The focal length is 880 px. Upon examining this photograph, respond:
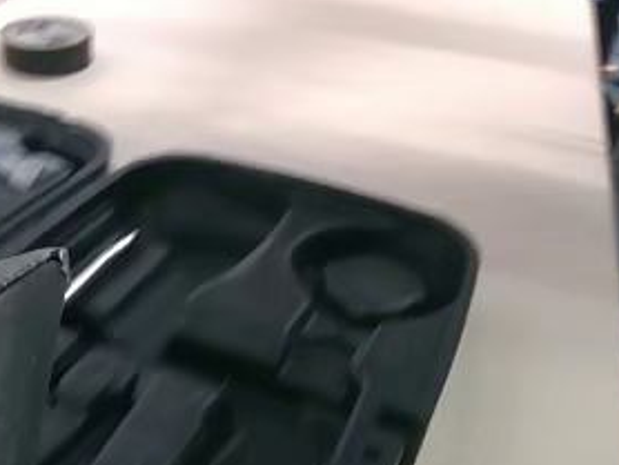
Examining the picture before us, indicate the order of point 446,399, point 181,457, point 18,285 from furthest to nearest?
point 446,399
point 181,457
point 18,285

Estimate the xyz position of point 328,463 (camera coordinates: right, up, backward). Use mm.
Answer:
(5, -62, -233)

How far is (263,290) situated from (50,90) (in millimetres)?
249

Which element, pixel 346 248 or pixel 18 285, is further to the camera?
pixel 346 248

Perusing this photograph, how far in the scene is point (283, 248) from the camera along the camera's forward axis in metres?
0.299

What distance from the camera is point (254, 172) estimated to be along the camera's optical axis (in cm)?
33.9

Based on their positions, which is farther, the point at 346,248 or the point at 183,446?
the point at 346,248

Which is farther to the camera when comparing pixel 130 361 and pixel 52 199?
pixel 52 199

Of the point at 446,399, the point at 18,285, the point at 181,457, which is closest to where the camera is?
the point at 18,285

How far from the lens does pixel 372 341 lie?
260mm

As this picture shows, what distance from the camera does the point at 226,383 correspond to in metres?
0.260

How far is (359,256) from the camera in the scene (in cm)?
31.2

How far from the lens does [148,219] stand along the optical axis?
0.327 m

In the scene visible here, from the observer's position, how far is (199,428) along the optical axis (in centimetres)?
22.5

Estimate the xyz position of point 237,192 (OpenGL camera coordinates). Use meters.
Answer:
(-0.028, 0.015, -0.339)

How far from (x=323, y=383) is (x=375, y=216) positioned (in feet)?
0.285

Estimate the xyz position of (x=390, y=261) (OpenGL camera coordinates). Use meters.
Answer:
(0.028, -0.010, -0.312)

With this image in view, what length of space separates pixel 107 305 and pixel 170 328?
0.022 m

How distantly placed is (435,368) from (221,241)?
0.103 m

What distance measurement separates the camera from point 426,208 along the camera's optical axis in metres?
0.377

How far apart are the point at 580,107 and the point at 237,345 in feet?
0.988

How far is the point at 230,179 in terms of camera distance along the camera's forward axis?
1.117 ft

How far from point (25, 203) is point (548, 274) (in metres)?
0.195
